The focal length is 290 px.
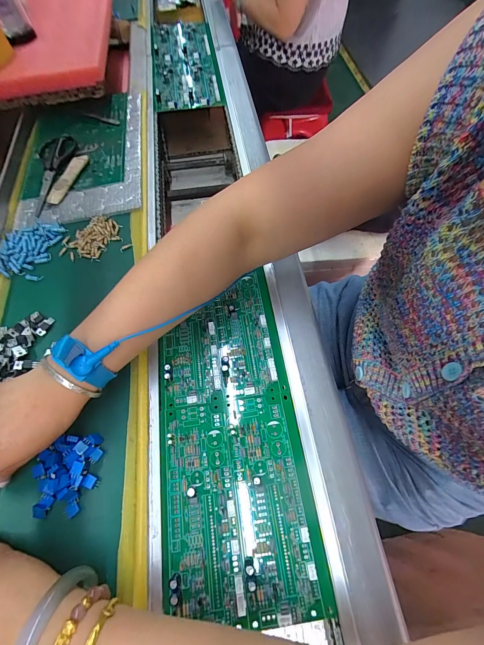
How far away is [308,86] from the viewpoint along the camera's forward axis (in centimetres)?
96.9

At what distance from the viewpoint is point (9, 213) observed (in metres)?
0.416

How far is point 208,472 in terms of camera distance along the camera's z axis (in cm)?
27.5

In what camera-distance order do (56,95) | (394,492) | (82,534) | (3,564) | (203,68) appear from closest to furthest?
(3,564) → (82,534) → (394,492) → (56,95) → (203,68)

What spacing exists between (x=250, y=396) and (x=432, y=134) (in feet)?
0.844

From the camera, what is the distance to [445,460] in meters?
0.245

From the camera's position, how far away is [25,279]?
37.1cm

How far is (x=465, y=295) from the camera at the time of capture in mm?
225

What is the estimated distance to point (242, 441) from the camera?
287 millimetres

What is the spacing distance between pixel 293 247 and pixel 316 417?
0.554 ft

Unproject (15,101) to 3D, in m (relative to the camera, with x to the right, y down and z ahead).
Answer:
(-0.373, -0.362, 0.483)

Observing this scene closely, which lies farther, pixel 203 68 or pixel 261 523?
pixel 203 68

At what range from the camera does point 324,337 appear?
1.638ft

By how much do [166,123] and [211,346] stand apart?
51.1 cm

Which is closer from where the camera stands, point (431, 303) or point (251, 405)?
point (431, 303)

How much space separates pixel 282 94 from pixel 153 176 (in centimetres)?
75.9

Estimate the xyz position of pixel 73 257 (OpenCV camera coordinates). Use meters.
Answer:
(-0.220, -0.084, 0.381)

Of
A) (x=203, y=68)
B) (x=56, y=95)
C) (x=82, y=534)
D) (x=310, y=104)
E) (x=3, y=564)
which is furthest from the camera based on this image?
(x=310, y=104)

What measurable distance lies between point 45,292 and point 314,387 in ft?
1.110

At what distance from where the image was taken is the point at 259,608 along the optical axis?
22.9 cm

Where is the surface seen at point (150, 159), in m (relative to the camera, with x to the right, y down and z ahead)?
(-0.149, -0.264, 0.476)

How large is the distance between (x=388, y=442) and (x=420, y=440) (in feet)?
0.491

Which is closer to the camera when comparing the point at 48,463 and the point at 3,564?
the point at 3,564
